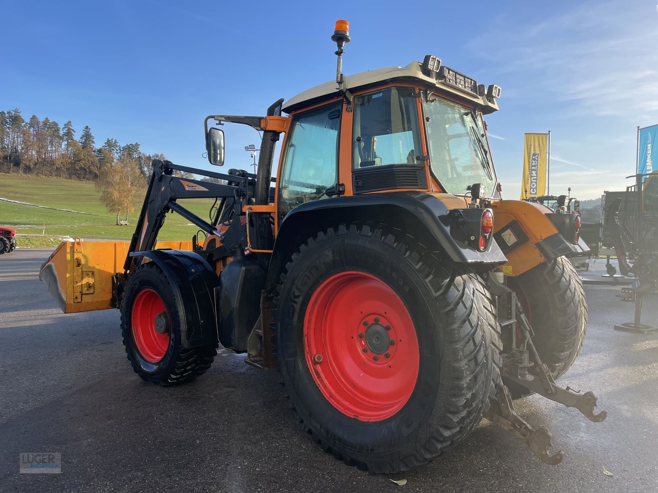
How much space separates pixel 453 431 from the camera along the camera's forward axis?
2.21 meters

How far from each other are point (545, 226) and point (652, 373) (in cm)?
260

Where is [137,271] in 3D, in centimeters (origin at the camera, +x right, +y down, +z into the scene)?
(-197, 26, 428)

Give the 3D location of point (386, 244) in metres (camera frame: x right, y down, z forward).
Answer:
(0.34, -0.01, 2.46)

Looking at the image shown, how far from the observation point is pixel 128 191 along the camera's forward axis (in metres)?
43.8

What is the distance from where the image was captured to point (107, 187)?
143 ft

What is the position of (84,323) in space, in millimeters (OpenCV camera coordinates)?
(-3822, 1208, 6539)

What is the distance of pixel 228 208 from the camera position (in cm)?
515

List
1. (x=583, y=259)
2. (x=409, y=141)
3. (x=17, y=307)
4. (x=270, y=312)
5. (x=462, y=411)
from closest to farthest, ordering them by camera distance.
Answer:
1. (x=462, y=411)
2. (x=409, y=141)
3. (x=270, y=312)
4. (x=17, y=307)
5. (x=583, y=259)

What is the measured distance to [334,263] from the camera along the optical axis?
2.70 metres

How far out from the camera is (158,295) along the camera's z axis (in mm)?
3980

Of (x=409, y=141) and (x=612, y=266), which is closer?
(x=409, y=141)

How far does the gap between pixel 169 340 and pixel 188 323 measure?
381mm

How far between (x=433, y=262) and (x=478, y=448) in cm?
138

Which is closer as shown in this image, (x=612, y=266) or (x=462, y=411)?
(x=462, y=411)

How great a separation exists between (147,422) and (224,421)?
1.96 ft

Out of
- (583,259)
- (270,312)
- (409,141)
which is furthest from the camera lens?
(583,259)

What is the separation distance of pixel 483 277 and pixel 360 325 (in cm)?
88

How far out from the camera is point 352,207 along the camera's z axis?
2.75 metres

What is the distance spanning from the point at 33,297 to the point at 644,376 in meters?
10.0

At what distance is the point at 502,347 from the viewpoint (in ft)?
8.87

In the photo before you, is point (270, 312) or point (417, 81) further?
point (270, 312)

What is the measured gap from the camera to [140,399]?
12.0 feet
